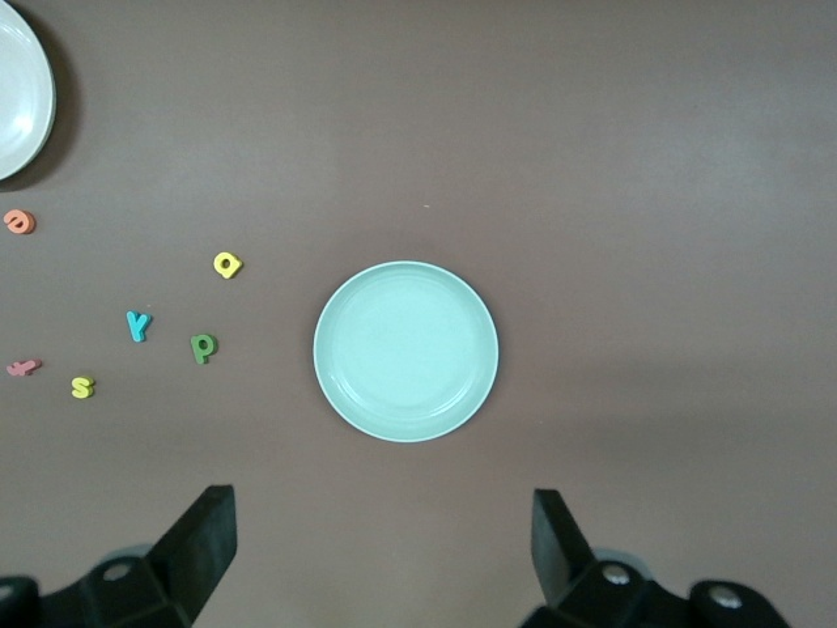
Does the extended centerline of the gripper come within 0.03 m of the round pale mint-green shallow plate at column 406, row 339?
Yes
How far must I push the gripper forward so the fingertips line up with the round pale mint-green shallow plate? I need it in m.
About 0.400 m
